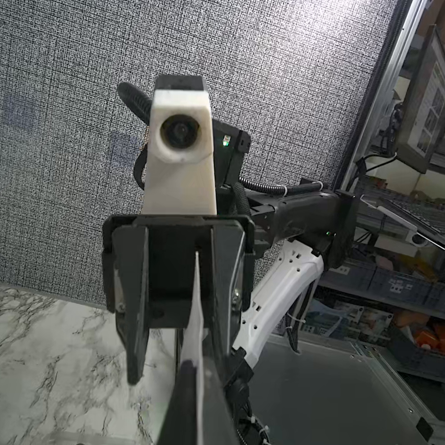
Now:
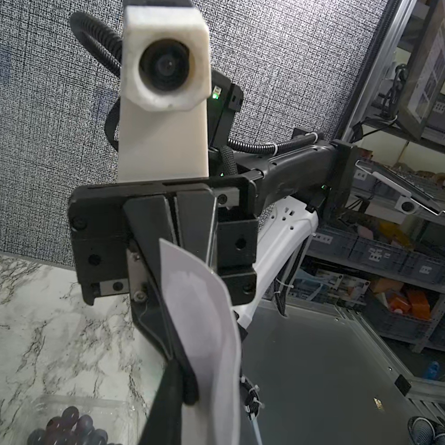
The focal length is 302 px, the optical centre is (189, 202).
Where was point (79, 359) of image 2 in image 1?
[89, 395]
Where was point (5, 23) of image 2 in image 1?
[31, 79]
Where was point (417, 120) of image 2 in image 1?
[420, 154]
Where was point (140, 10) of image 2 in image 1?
moved
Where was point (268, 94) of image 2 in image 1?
[271, 134]
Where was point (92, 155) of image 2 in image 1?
[106, 194]
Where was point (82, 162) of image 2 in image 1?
[97, 200]
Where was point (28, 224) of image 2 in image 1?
[46, 259]
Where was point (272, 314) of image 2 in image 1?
[283, 350]
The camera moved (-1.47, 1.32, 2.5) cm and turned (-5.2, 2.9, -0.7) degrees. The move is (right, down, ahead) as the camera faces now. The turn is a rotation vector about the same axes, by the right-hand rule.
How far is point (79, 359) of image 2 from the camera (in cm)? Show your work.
Match in image 1: (89, 395)
Lens distortion: small, but non-square pixels can throw off triangulation
Depth ≈ 45.9 cm
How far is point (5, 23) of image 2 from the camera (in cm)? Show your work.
Match in image 1: (31, 79)
Lens distortion: small, but non-square pixels can throw off triangulation
Depth ≈ 55.7 cm
